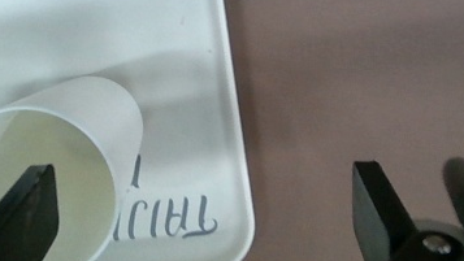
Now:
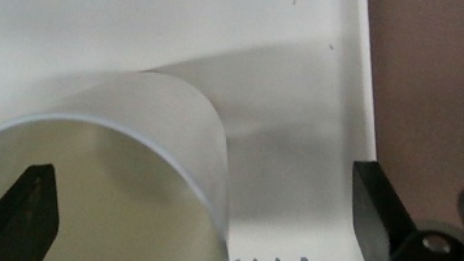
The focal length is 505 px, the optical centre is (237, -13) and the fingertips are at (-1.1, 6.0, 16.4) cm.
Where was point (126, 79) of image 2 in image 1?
[71, 82]
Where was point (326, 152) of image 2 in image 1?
[211, 119]
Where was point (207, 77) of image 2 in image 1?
[125, 74]
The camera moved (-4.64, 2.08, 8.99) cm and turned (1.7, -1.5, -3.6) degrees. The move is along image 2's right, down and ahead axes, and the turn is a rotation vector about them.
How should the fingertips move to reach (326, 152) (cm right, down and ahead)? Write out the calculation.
In image 1: (211, 119)
Lens distortion: small
Without the rotation = (211, 119) rotated by (-1.7, 1.5, 3.6) degrees = (215, 133)
Disparity in x = 215 - 326 = -111 px
Pixels from centre = 215 - 237 = -22 px
Depth = (focal length × move right - pixels from centre × move ahead) / disparity = (505 × (-4.64) - (-22) × 8.99) / (-111) = (-2343.2 - (-197.78)) / (-111) = -2145.42 / (-111) = 19.3 cm
Right of the camera = (x - centre x) × depth / focal length = (326 - 237) × 19.3 / 505 = 3.4 cm
Down from the camera = (y - centre y) × depth / focal length = (152 - (-13)) × 19.3 / 505 = 6.3 cm
Offset = (right, down, depth) - fingertips = (3.4, 6.3, 19.3) - (-1.1, 6.0, 16.4) = (4.5, 0.3, 2.9) cm
Is that point where the fingertips would close? no
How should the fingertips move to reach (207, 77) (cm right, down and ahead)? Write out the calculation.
In image 1: (125, 74)
Lens distortion: small
Without the rotation = (125, 74) rotated by (-1.7, 1.5, 3.6) degrees = (133, 82)
Disparity in x = 133 - 207 = -74 px
Pixels from centre = 133 - 237 = -104 px
Depth = (focal length × move right - pixels from centre × move ahead) / disparity = (505 × (-4.64) - (-104) × 8.99) / (-74) = (-2343.2 - (-934.96)) / (-74) = -1408.24 / (-74) = 19.0 cm
Right of the camera = (x - centre x) × depth / focal length = (207 - 237) × 19.0 / 505 = -1.1 cm
Down from the camera = (y - centre y) × depth / focal length = (77 - (-13)) × 19.0 / 505 = 3.4 cm
Offset = (right, down, depth) - fingertips = (-1.1, 3.4, 19.0) - (-1.1, 6.0, 16.4) = (0.0, -2.6, 2.6) cm
Is that point where the fingertips would close? no
